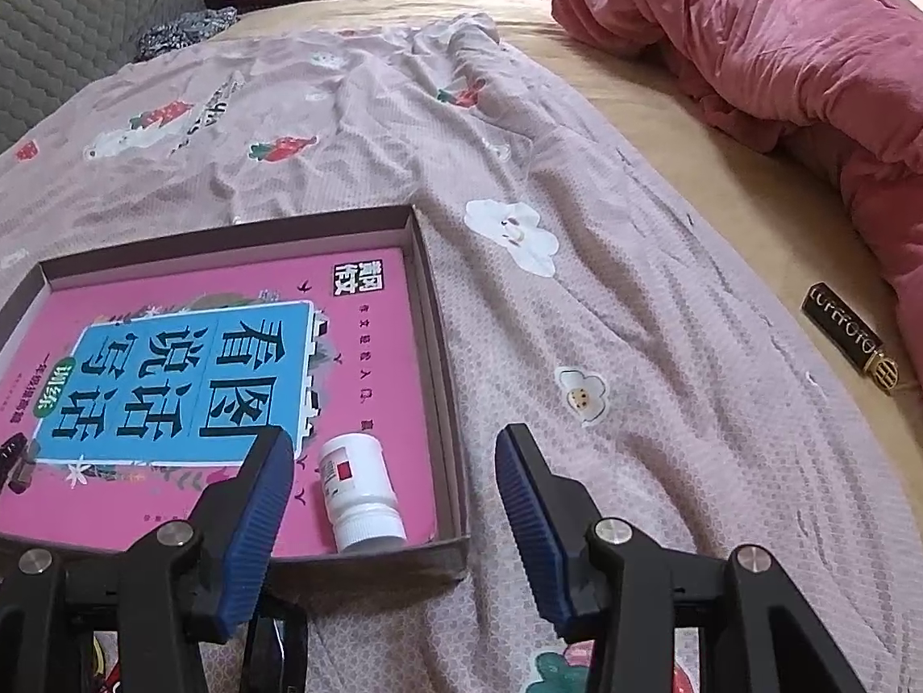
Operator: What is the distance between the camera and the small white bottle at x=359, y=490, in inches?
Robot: Its depth is about 6.6 in.
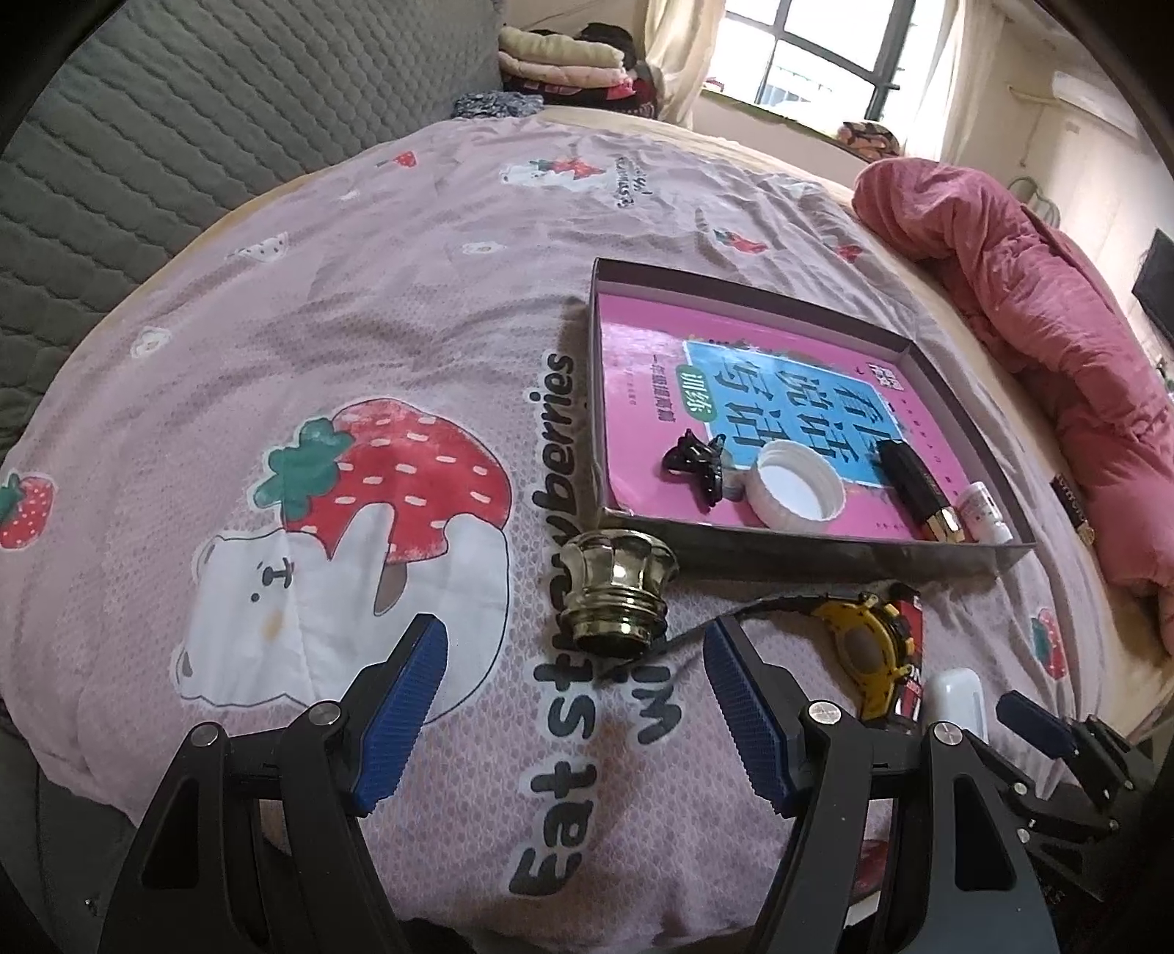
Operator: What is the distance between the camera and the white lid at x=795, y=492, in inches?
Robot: Its depth is about 8.0 in.
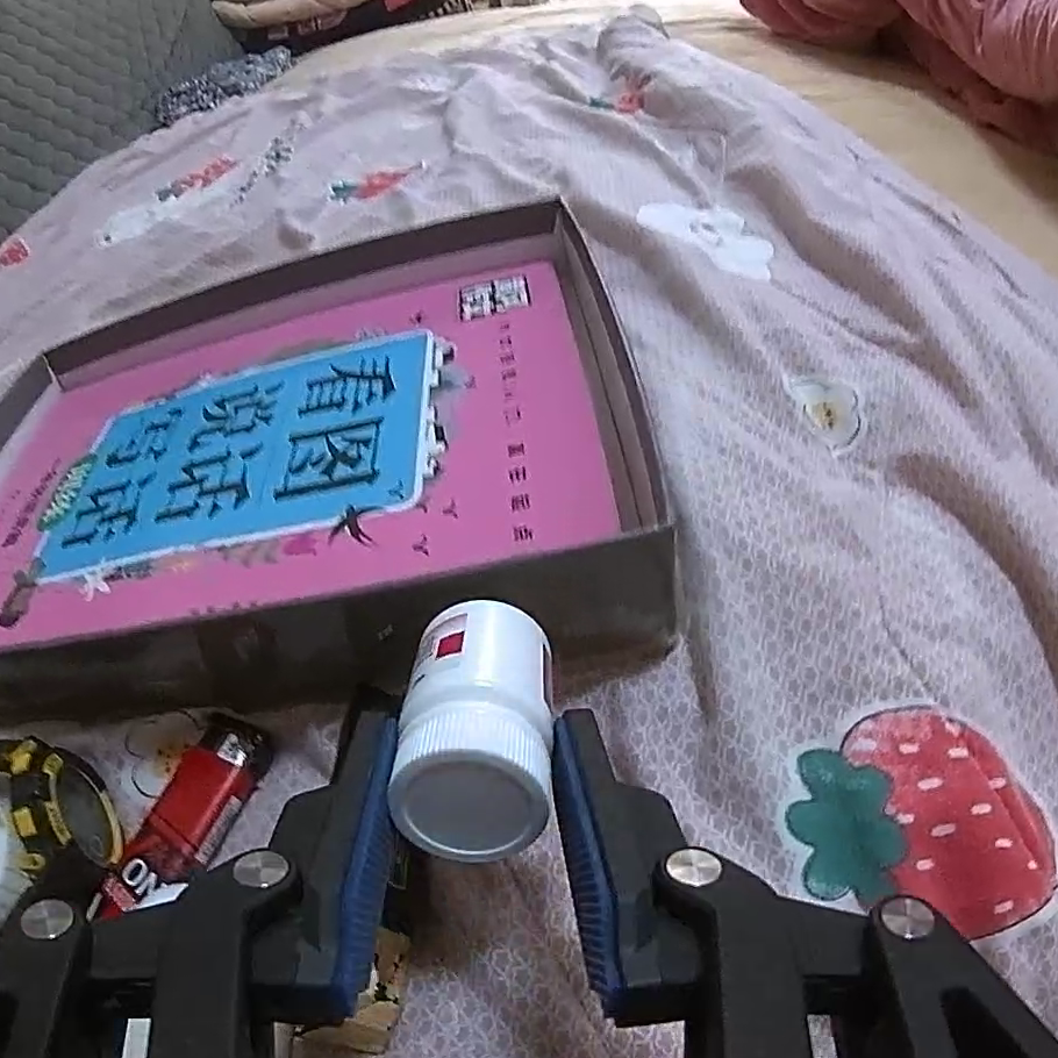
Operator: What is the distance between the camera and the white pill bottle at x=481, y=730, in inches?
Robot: Its depth is about 4.0 in.
